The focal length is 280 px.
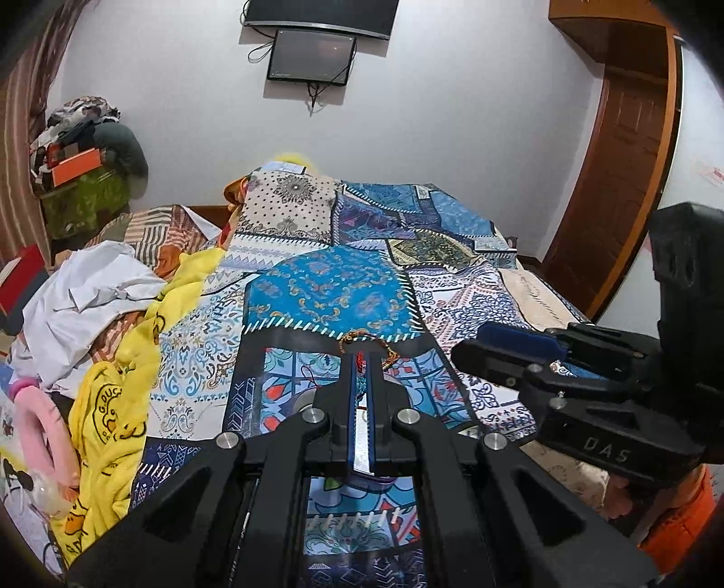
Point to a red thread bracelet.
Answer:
(359, 362)

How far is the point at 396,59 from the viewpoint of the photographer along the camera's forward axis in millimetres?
1080

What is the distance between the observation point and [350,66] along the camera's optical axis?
3.374 feet

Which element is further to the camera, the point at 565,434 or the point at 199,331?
the point at 199,331

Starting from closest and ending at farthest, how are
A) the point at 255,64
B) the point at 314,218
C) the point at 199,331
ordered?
the point at 199,331, the point at 314,218, the point at 255,64

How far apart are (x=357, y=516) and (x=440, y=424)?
14.9 centimetres

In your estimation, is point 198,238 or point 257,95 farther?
point 257,95

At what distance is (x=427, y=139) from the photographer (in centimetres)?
141.0

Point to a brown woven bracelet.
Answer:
(367, 340)

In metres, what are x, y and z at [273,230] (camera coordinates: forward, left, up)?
(0.586, 0.198, 0.137)

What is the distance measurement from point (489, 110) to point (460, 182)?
1.753 ft

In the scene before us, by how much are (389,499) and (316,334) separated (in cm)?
18.4

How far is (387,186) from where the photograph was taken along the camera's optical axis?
36.29 inches

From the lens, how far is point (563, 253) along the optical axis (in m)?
1.811

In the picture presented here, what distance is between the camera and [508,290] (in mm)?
414

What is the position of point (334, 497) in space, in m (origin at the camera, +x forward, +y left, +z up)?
(0.165, 0.021, -0.153)

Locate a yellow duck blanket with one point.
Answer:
[118, 407]

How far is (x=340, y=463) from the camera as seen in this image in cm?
6.6

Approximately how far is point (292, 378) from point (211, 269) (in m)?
0.346

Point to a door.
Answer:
(625,158)

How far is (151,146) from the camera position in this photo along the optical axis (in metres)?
1.058
